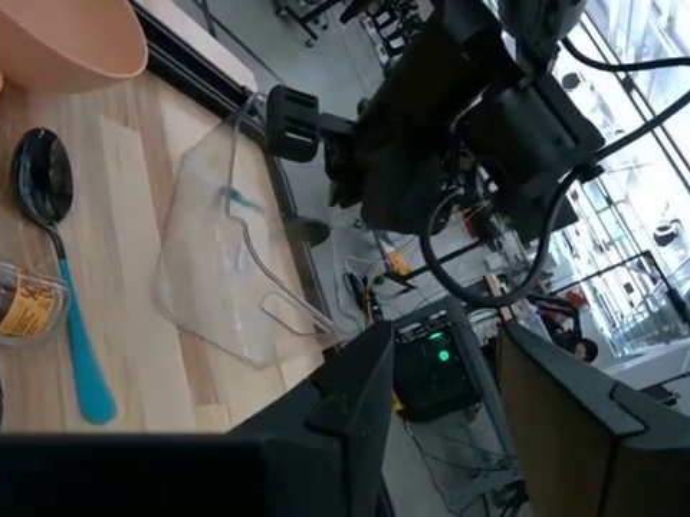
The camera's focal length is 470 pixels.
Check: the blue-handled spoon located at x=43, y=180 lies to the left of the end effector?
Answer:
yep
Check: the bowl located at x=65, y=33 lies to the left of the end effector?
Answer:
yep
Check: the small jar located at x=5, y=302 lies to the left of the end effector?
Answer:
yep
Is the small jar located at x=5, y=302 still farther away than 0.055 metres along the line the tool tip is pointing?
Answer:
yep
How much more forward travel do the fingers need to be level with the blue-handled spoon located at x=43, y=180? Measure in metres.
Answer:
about 0.22 metres
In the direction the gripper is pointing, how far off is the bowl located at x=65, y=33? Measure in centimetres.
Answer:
about 32 centimetres
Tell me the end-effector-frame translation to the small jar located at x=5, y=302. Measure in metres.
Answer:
left 0.22 metres, down 0.05 metres, forward 0.12 metres
